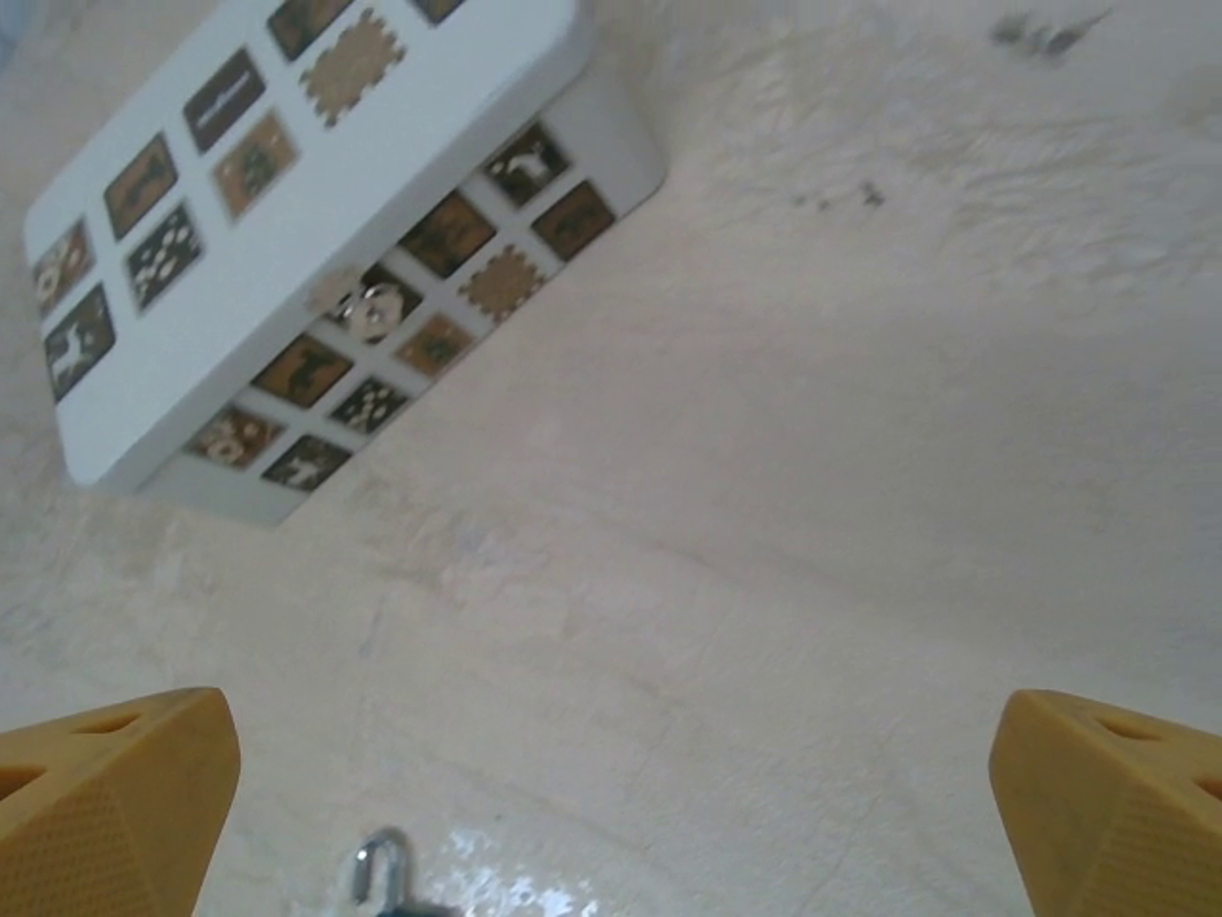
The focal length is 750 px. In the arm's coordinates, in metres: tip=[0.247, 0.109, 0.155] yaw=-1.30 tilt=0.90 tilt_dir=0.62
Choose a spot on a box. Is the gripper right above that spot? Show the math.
Box: pixel (346, 182)
Spot straight below the gripper: (813, 733)
Gap right in the image ≈ -0.122 m
Gap up in the image ≈ 0.172 m
Image right, in the arm's axes = (cos(yaw), sin(yaw)) = (cos(-1.30), sin(-1.30)) = (0.267, -0.964)
Image up, in the arm's axes = (-sin(yaw), cos(yaw)) = (0.964, 0.267)
Move = gap right · image right + gap up · image up = -0.122 · (0.267, -0.964) + 0.172 · (0.964, 0.267) = (0.133, 0.164) m
Target = tip + move = (0.247, 0.109) + (0.133, 0.164) = (0.380, 0.273) m
Length of the move = √(0.133² + 0.164²) = 0.211 m
Lined up (within 0.02 m)? 0.211 ≥ 0.02, so no
